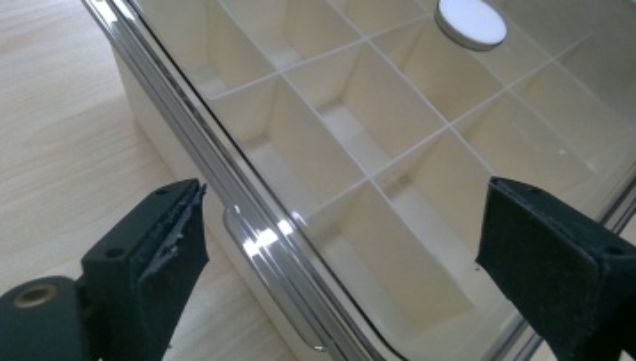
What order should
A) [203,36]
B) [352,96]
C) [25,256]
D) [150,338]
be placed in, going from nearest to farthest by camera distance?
[150,338], [25,256], [203,36], [352,96]

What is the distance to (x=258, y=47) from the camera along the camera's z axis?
18.1 cm

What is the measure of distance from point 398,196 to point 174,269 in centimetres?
15.9

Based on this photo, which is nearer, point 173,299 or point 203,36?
point 173,299

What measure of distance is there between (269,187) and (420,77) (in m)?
0.18

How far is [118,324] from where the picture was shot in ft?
0.21

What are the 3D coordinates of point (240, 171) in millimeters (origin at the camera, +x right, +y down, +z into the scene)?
(-21, -2, 105)

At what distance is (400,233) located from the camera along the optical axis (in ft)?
0.53

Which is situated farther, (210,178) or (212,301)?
(212,301)

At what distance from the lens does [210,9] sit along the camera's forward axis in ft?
0.64

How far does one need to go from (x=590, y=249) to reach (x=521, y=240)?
0.02 m

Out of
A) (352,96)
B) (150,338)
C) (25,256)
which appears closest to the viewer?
(150,338)

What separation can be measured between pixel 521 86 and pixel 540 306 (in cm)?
19.7

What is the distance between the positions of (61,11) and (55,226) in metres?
0.14

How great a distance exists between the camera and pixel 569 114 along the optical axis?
250 mm

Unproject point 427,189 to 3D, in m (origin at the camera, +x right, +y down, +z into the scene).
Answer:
(0.061, 0.005, 0.217)

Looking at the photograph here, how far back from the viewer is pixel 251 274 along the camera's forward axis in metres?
0.16

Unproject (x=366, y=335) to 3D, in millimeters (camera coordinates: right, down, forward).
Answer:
(12, 37, 93)

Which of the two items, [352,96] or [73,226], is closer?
[73,226]

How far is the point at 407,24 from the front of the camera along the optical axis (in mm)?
223

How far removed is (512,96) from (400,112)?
6.6cm

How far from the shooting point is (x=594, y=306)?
0.216ft

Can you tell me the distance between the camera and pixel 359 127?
233 millimetres
